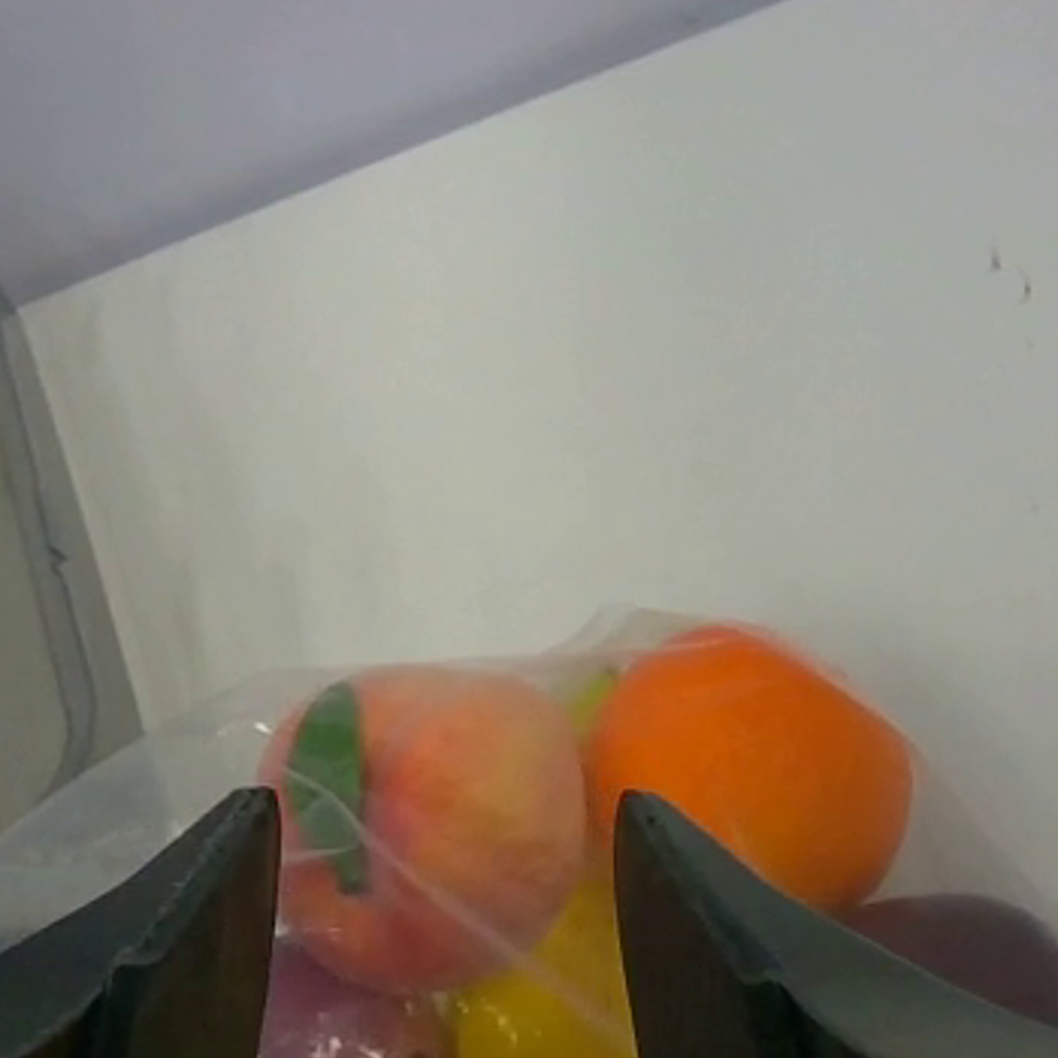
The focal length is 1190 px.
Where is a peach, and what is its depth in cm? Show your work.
Pixel: (427, 784)
Endpoints: (412, 669), (445, 991)
Size in pixels = sqrt((445 - 412)**2 + (991 - 669)**2) = 324 px
Real size ~ 6.9 cm
Depth = focal length * real size / size in pixels = 1190 * 6.9 / 324 = 25.3 cm
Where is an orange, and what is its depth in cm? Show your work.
Pixel: (717, 723)
Endpoints: (600, 710), (908, 808)
Size in pixels = sqrt((908 - 600)**2 + (808 - 710)**2) = 323 px
Real size ~ 7.6 cm
Depth = focal length * real size / size in pixels = 1190 * 7.6 / 323 = 28.0 cm
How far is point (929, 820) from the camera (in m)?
0.334
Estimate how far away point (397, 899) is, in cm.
23.9
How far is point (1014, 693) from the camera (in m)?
0.344
